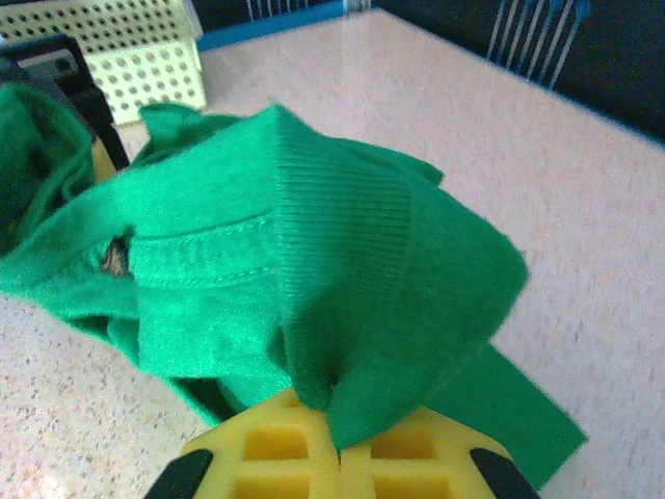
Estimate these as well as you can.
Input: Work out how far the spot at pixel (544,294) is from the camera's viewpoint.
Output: around 11.8 in
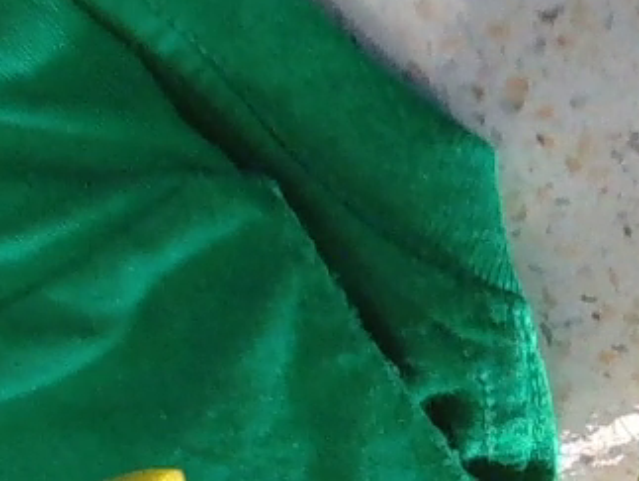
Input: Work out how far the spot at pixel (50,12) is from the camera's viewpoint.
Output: around 4.4 in
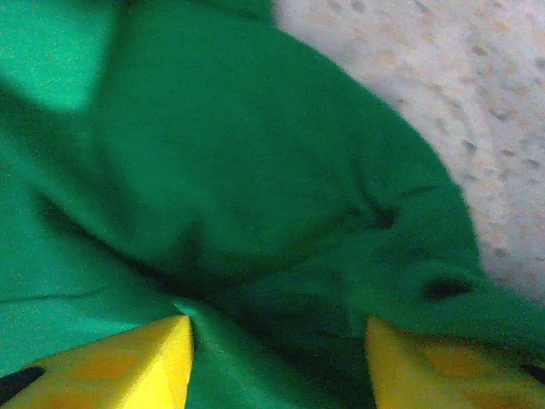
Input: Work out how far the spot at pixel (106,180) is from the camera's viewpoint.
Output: around 4.2 in
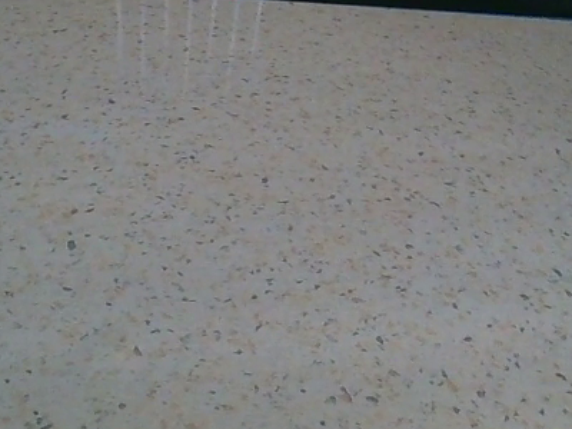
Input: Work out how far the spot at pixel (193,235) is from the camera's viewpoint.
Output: around 9.2 in
